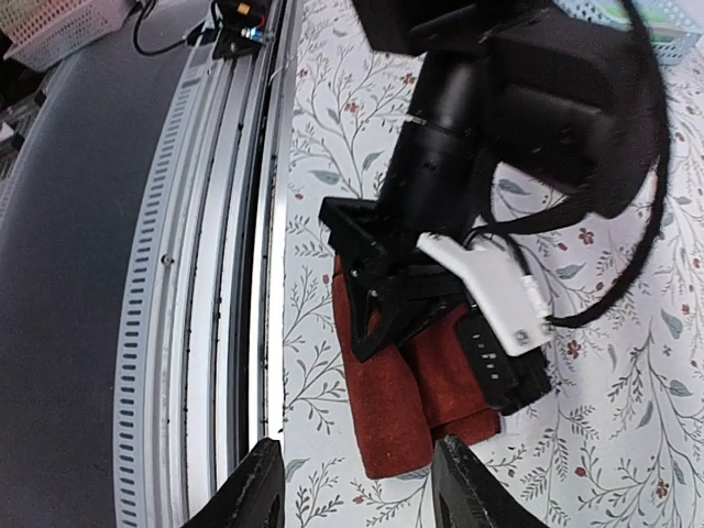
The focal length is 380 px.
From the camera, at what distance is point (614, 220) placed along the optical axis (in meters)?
0.298

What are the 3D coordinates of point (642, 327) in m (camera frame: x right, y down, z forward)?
(0.254, 0.058, 0.259)

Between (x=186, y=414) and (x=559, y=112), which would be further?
(x=186, y=414)

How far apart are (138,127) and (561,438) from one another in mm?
583

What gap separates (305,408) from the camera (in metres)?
0.276

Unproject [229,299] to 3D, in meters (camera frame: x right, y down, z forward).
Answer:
(-0.110, 0.034, 0.318)

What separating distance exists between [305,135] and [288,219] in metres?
0.100

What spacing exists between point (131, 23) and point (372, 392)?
818mm

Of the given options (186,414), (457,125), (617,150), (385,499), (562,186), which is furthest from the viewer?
(186,414)

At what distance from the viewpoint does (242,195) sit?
358 mm

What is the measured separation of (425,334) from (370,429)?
0.269 ft

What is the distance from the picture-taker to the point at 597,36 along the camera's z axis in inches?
3.59

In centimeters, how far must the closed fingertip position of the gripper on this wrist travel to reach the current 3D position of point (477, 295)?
9.0

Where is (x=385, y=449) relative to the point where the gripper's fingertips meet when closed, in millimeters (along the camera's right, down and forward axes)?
(18, 64, 118)

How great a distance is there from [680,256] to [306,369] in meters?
0.373

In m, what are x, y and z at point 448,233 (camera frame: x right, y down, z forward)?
(0.049, -0.014, 0.189)

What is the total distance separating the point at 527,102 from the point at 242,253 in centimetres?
27.9

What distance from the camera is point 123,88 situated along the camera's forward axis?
471mm

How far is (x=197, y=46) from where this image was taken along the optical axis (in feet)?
1.563

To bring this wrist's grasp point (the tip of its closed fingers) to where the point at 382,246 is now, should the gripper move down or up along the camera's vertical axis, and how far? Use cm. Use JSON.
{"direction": "up", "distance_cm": 5.9}

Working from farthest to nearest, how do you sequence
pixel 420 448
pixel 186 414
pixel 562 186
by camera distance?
pixel 186 414 → pixel 420 448 → pixel 562 186

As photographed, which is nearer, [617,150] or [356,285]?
[617,150]

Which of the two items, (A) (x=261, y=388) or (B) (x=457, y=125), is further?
(A) (x=261, y=388)

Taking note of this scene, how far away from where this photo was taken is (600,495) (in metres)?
0.215

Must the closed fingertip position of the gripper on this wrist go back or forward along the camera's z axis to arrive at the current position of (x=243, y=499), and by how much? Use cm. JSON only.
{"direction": "back", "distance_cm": 2.9}

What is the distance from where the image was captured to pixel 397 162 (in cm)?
18.8

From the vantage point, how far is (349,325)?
0.260 meters
